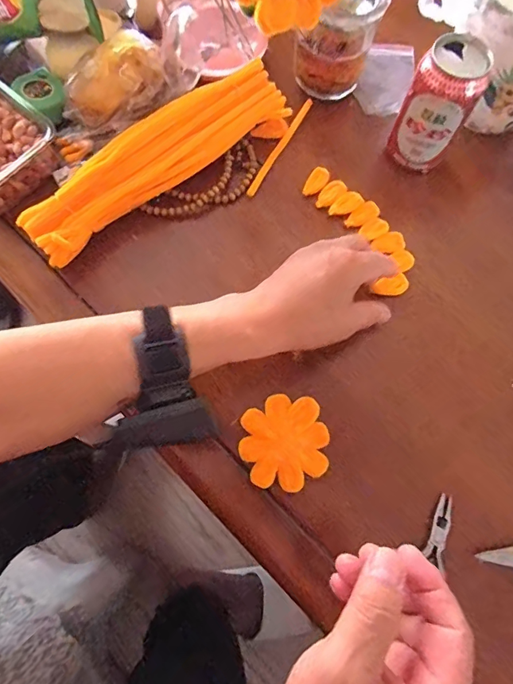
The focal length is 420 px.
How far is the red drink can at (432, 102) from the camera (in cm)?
42.2
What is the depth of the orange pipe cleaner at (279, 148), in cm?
47.0
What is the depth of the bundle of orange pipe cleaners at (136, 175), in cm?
43.0
